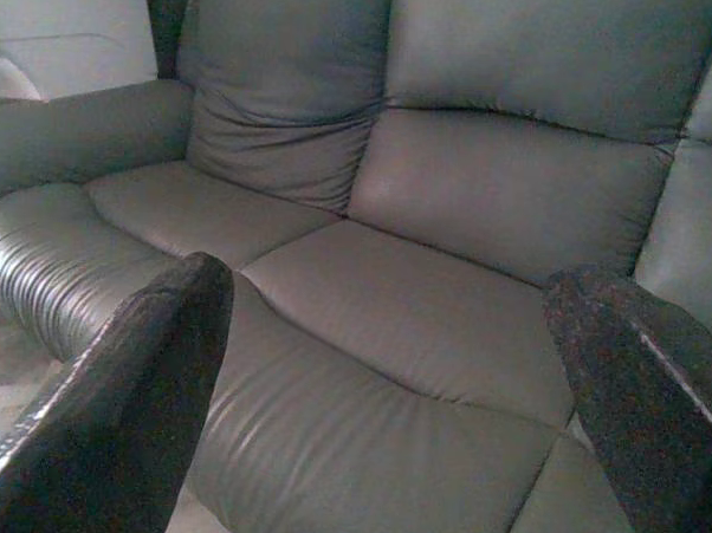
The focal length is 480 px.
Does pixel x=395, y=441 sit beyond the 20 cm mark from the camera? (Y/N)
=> Y.
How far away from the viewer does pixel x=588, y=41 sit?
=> About 72.2 cm.
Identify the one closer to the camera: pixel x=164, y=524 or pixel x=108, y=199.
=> Pixel x=164, y=524.
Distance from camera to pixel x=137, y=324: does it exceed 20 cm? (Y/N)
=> N.
